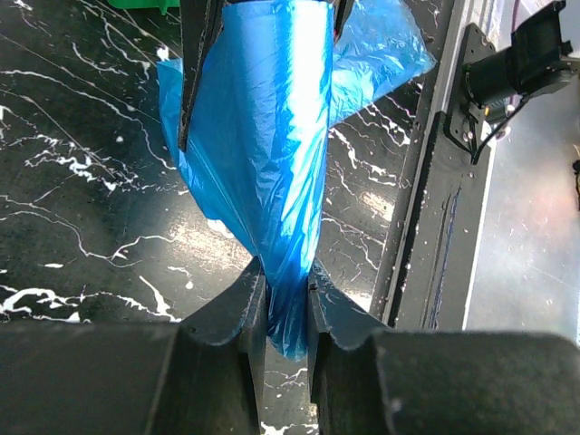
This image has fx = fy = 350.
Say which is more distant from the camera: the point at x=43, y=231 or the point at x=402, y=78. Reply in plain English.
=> It's the point at x=402, y=78.
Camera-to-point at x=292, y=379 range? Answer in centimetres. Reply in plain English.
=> 33.0 cm.
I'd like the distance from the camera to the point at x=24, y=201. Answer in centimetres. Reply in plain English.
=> Estimated at 23.6 cm.
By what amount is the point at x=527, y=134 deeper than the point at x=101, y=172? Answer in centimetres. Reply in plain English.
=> Around 34.5 cm deeper.
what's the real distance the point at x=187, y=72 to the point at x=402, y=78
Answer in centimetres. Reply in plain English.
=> Looks like 34.6 cm.
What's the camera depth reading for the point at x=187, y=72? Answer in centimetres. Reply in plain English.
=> Depth: 15.6 cm.
